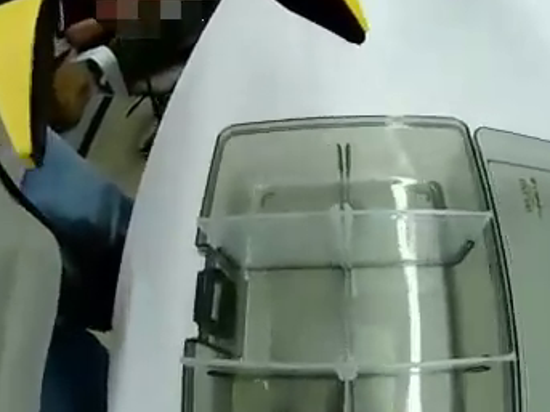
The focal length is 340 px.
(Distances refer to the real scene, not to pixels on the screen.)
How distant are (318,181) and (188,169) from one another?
0.287ft

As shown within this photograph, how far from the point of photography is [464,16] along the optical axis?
269 millimetres

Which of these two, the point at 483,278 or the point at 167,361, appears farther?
the point at 167,361

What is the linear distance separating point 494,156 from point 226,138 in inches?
5.18

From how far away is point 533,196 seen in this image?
13.5cm

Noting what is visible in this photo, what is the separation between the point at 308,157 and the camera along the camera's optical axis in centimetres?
17.5

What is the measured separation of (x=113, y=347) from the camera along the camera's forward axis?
6.65 inches

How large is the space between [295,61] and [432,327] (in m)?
0.219

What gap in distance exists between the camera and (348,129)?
0.153m

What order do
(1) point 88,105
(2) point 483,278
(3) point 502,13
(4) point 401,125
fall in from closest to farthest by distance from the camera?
(2) point 483,278 → (4) point 401,125 → (3) point 502,13 → (1) point 88,105

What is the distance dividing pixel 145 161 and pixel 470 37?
4.321ft

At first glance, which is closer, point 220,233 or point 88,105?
point 220,233

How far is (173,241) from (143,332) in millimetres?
55

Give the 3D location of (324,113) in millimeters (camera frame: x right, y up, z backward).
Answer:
(31, 63, -219)

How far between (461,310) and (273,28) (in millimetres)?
288

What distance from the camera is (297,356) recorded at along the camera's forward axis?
0.144 meters

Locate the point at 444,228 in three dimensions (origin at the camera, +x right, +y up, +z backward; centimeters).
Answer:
(6.7, -0.7, -12.2)

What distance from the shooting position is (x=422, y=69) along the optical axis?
0.748 ft

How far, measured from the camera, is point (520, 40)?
241mm

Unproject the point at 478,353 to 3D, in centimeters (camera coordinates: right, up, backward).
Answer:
(8.3, -5.8, -11.1)

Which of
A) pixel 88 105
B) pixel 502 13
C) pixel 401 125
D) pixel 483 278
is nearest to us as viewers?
pixel 483 278

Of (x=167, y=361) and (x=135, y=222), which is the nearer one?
(x=167, y=361)

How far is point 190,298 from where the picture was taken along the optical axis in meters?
0.172
